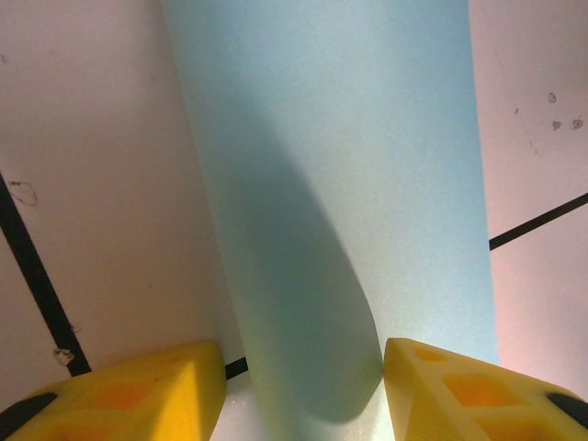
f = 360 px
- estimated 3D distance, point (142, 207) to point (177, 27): 1.6 inches
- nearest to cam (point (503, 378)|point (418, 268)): point (503, 378)
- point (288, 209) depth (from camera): 3.7 inches
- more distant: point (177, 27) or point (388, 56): point (388, 56)
